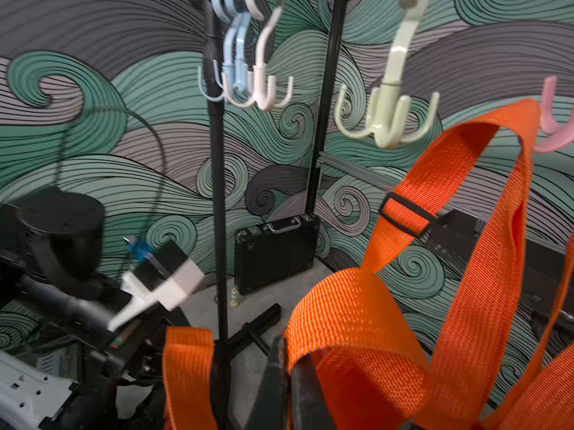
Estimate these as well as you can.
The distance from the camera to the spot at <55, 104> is 46.4 cm.
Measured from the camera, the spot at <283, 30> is 67.5 cm away.
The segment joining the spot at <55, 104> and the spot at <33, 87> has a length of 3.5 cm.
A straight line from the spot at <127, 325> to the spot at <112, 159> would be 46.7 cm long.
